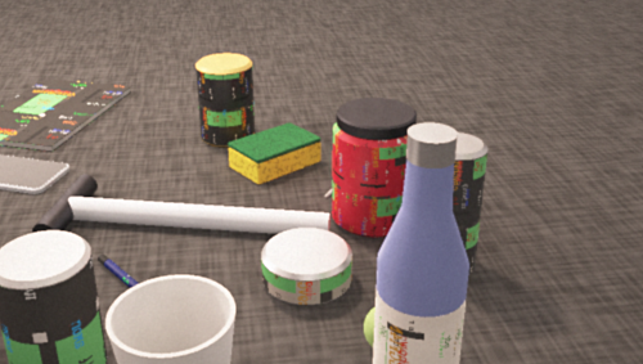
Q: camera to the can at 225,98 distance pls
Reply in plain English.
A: From where the picture was taken, the can at 225,98 is about 91.9 cm away.
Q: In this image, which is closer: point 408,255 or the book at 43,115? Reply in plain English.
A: When point 408,255 and the book at 43,115 are compared by distance to the camera, the closer is point 408,255.
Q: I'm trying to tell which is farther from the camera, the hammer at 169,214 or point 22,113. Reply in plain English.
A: When the hammer at 169,214 and point 22,113 are compared by camera distance, the farther is point 22,113.
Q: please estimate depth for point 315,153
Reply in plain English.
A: The image puts point 315,153 at a depth of 90.9 cm.
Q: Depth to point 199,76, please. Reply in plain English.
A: Point 199,76 appears at a camera distance of 91.9 cm.
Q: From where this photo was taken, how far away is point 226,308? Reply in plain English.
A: The distance between the lens and point 226,308 is 50.7 cm.
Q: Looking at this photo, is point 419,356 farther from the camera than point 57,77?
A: no
